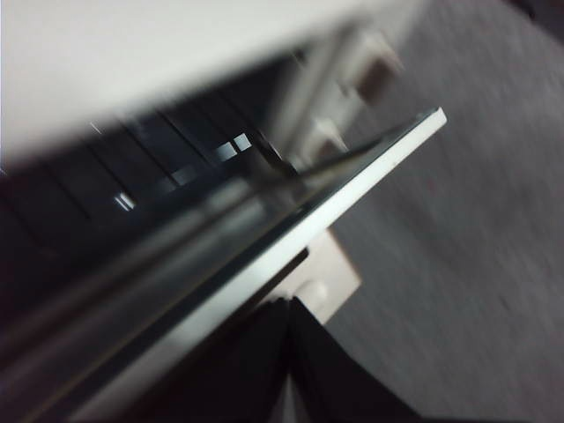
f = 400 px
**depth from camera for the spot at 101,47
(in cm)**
That's 11.4 cm.

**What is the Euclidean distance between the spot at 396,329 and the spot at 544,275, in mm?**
roughly 178 mm

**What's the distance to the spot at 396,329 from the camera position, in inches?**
Its depth is about 12.5 in.

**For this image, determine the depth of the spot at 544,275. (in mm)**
Maybe 388 mm.

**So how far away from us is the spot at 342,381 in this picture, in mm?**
Looks like 74 mm.

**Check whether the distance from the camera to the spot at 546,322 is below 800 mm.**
yes

